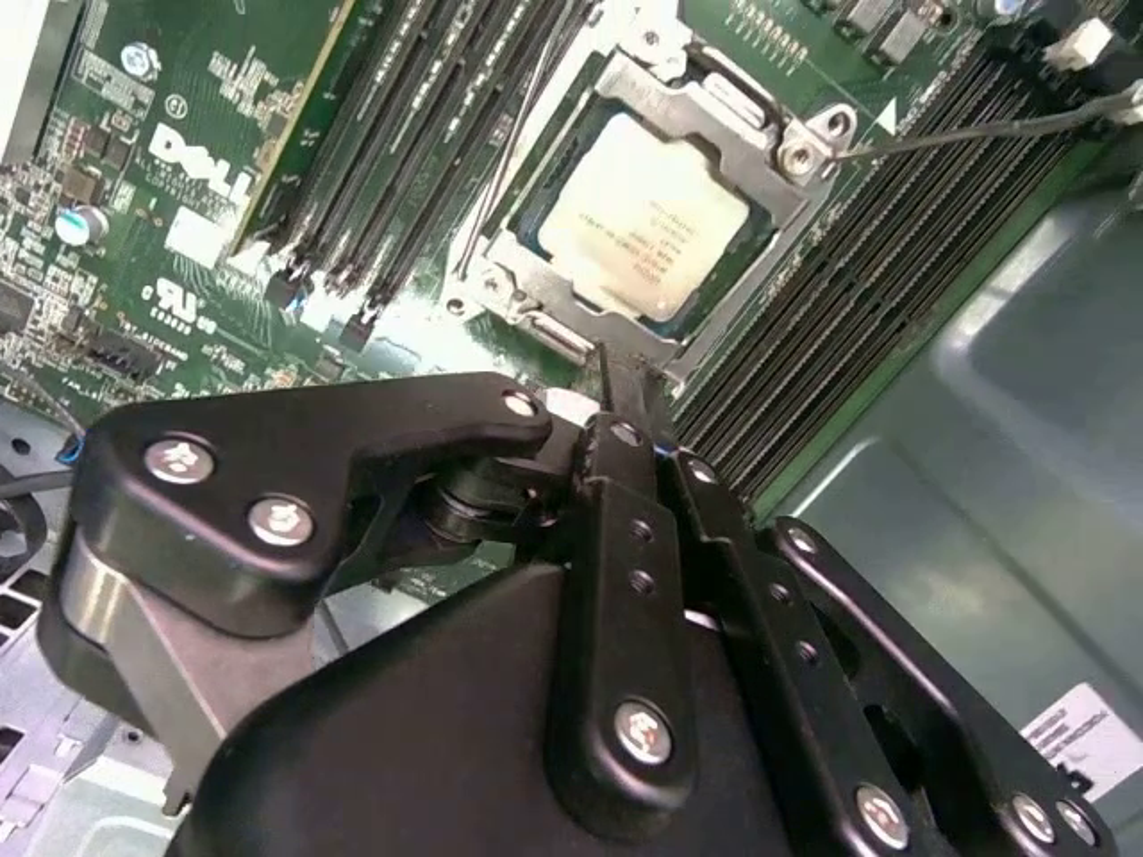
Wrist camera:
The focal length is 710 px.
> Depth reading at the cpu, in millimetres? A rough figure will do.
182 millimeters
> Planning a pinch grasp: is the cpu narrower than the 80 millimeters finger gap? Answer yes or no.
Yes
